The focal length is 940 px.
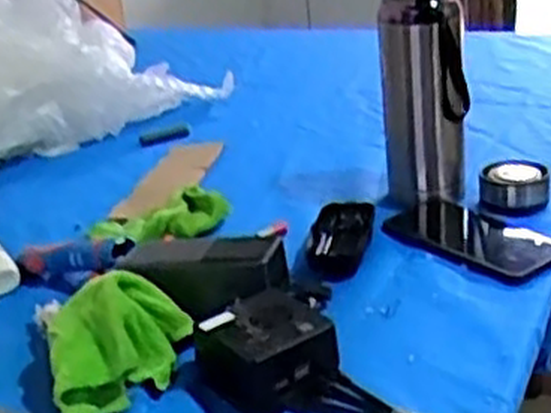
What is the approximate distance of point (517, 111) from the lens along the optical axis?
1.118 metres

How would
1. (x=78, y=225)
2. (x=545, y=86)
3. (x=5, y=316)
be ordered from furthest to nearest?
(x=545, y=86) → (x=78, y=225) → (x=5, y=316)

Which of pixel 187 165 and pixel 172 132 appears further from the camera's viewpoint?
pixel 172 132

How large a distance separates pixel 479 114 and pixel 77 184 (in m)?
0.462

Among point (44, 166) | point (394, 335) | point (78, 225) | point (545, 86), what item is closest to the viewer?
point (394, 335)

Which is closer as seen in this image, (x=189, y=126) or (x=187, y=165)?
(x=187, y=165)

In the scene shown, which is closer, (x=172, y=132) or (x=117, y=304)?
(x=117, y=304)

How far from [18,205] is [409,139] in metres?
0.414

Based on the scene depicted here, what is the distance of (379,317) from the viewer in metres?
0.723

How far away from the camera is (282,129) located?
115.4 centimetres

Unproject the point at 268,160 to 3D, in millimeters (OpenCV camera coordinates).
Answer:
(-7, -52, 1066)

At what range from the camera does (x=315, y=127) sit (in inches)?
45.63

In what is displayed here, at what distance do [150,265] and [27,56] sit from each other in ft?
1.459

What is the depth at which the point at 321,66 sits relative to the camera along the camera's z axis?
1.403 m

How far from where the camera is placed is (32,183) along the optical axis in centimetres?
104.9

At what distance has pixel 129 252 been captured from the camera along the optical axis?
774 millimetres

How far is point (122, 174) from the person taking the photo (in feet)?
3.494

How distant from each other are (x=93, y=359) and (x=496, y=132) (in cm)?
58.3

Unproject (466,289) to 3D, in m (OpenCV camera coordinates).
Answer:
(0.151, 0.066, 0.738)

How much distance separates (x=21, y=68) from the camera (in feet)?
3.563

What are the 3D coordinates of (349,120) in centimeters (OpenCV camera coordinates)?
(9.2, -10.7, 116.9)

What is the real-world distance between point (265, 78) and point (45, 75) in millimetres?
351

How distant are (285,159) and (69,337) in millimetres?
459
